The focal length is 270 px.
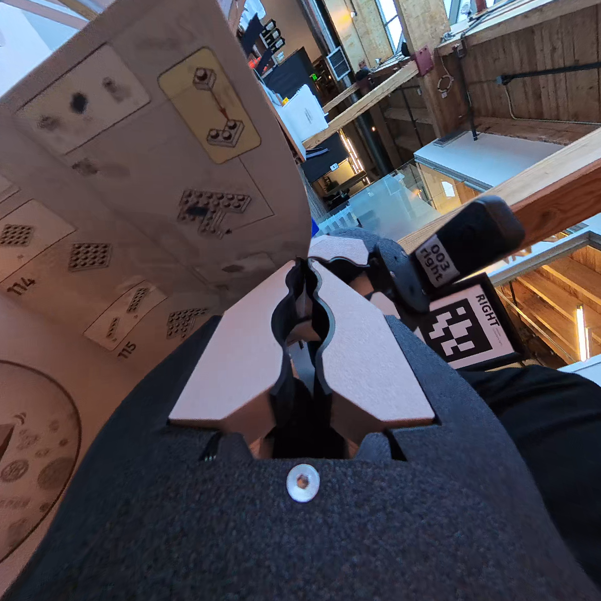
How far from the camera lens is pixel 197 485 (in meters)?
0.051

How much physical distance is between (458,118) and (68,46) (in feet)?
20.662

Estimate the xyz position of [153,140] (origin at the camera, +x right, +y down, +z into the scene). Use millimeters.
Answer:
(-57, -63, 107)

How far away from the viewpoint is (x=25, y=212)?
13.1 cm

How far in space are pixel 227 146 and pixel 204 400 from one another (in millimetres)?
92

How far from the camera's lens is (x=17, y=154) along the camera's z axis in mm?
113

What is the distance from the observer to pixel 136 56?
88 millimetres

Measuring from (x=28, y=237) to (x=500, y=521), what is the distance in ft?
0.665

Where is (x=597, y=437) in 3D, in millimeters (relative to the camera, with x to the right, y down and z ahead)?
(280, 128, 254)

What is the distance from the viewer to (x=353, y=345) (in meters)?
0.084

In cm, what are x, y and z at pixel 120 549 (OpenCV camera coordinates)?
(-2.7, 3.8, 4.4)

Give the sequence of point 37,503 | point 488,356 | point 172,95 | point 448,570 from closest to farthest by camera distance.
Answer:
1. point 448,570
2. point 172,95
3. point 37,503
4. point 488,356

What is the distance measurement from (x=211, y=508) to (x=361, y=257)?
7.42 inches

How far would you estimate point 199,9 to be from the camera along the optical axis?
80 mm

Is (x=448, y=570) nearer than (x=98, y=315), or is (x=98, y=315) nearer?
(x=448, y=570)

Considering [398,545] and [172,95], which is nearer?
[398,545]

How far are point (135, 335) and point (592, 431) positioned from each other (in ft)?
1.351

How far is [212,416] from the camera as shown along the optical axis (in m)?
0.066

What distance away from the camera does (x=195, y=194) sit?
0.124 m

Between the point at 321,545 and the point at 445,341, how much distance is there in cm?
84.4

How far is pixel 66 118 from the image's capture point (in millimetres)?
102

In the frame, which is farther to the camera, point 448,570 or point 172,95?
point 172,95

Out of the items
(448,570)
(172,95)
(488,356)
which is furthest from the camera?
(488,356)
